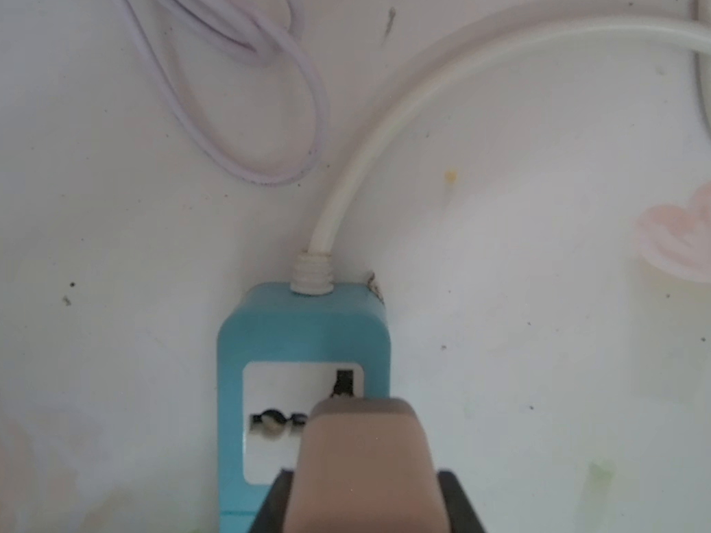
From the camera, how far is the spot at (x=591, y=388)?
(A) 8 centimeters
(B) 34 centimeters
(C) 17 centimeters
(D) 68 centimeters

(C)

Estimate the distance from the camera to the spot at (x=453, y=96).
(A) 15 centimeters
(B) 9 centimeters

(A)

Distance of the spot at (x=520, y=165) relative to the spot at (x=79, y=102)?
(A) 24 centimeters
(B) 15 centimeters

(B)

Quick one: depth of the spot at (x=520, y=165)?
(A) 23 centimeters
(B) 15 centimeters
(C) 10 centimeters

(B)

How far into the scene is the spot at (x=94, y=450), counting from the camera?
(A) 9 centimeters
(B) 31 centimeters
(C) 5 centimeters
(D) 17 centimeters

(D)

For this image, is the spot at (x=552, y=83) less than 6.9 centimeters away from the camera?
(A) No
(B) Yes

(A)

